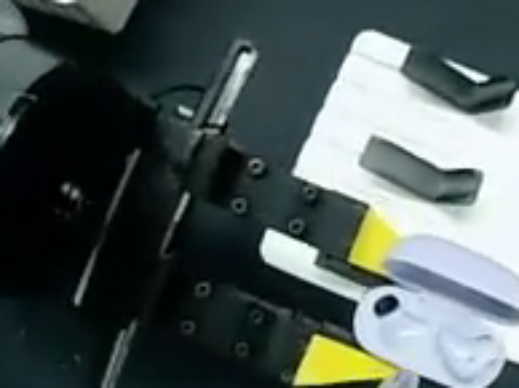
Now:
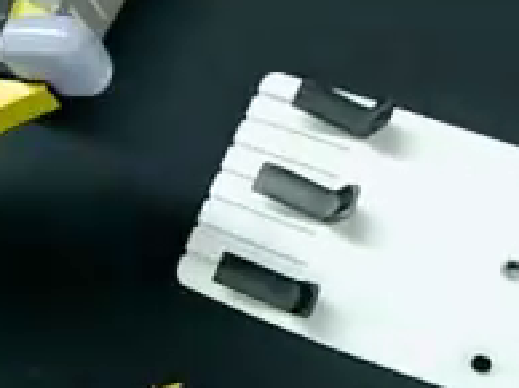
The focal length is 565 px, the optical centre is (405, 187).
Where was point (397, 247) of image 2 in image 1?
[506, 230]
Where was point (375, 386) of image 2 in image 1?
hidden
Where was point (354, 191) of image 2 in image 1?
[475, 176]
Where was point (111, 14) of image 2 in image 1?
out of view
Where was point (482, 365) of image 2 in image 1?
out of view
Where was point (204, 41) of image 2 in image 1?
out of view
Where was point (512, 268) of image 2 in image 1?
out of view
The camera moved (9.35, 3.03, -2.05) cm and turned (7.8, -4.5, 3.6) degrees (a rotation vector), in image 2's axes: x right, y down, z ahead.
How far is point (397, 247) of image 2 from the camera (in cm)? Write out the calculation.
In image 1: (506, 230)
Lens distortion: small
With the camera's turn undone = (506, 230) rotated by (-7.8, 4.5, -3.6) degrees = (560, 302)
Shift in x = 560 - 397 = 163 px
Pixels from centre = 560 - 405 = 155 px
Depth = (focal length * move right - pixels from centre * move ahead) / shift = (565 * 9.35 - 155 * (-2.05)) / 163 = (5282.75 - (-317.75)) / 163 = 5600.5 / 163 = 34.4 cm
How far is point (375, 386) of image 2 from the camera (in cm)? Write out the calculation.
In image 1: hidden, so can't triangulate
Depth by eye: about 32.7 cm
